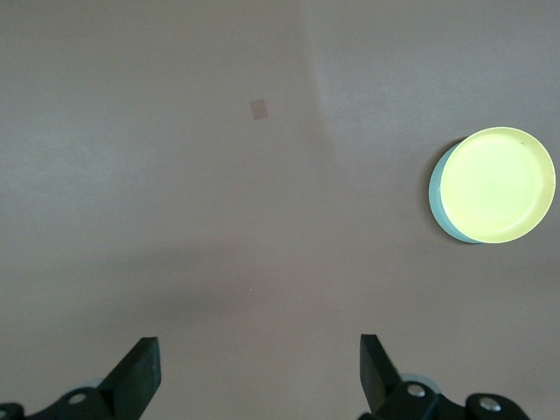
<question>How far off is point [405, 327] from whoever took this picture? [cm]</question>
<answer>59.9cm</answer>
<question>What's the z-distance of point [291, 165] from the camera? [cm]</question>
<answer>56.5cm</answer>
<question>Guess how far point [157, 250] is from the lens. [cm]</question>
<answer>58.3cm</answer>
